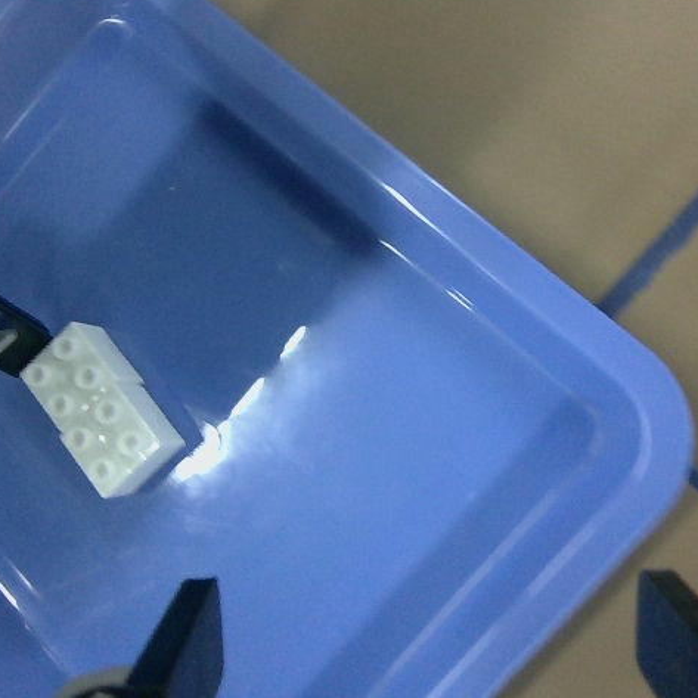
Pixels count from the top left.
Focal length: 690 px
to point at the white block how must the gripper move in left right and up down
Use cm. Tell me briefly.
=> 12.4 centimeters to the left and 3.1 centimeters up, then it's aligned.
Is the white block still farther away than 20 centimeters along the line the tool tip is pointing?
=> No.
